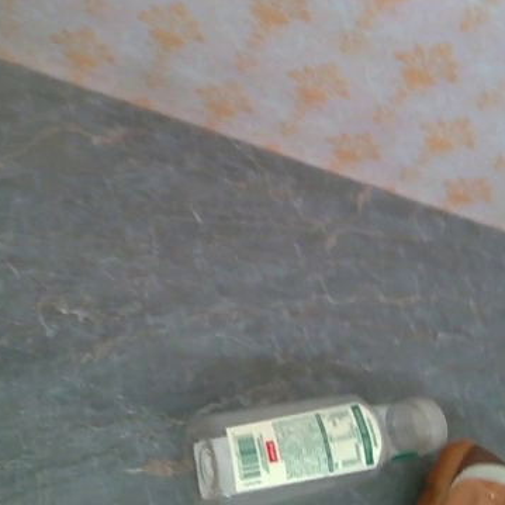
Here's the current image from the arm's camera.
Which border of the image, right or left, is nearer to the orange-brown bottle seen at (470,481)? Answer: right
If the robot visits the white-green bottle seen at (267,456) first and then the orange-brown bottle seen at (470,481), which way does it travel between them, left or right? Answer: right
